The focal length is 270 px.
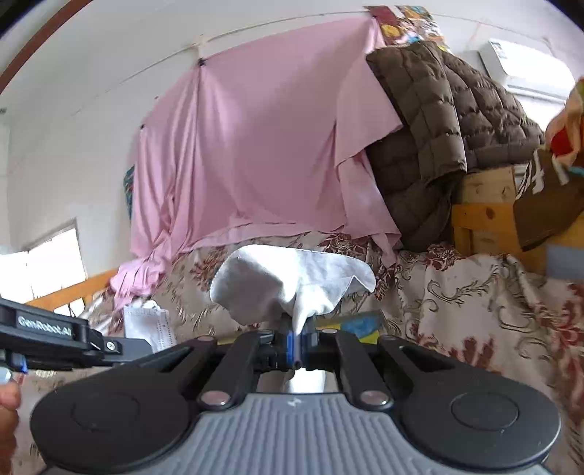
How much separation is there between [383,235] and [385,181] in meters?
0.165

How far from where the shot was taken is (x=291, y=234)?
32.09 inches

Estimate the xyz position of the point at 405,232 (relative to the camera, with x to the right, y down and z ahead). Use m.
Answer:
(0.297, -0.060, 0.695)

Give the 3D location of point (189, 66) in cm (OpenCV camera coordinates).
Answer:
(-55.8, -98.4, 108.7)

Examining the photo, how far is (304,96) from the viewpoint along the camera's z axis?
102.0cm

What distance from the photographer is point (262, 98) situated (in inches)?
41.29

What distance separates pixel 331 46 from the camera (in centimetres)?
99.5

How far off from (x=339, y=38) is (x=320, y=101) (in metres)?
0.415

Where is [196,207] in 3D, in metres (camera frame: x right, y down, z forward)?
(-0.417, -0.197, 1.076)

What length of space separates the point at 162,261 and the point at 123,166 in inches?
27.60

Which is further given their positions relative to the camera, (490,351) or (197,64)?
(197,64)

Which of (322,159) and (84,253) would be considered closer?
(322,159)

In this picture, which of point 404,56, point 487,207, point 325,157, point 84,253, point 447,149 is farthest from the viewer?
point 84,253

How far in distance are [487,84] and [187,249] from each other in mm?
1142

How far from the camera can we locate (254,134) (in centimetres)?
104.8

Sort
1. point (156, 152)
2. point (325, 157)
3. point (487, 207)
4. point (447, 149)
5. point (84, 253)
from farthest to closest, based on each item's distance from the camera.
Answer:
point (84, 253) → point (156, 152) → point (325, 157) → point (447, 149) → point (487, 207)

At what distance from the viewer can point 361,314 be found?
1.584ft

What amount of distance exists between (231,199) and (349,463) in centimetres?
107.5

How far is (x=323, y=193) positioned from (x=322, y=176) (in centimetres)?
7.1

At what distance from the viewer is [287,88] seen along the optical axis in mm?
1032

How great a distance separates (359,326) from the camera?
1.551ft

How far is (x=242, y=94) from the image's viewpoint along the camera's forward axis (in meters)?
1.061

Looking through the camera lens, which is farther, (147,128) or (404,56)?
(147,128)
